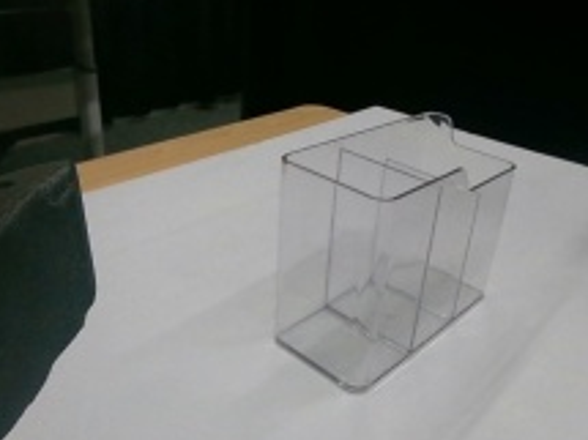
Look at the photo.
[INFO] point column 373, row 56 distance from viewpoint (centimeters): 120.3
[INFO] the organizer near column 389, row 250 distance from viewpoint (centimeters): 24.5
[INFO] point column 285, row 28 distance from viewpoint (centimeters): 138.3
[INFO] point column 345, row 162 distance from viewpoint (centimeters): 29.5
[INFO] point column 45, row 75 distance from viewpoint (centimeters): 168.0
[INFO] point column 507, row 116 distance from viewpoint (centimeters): 98.2
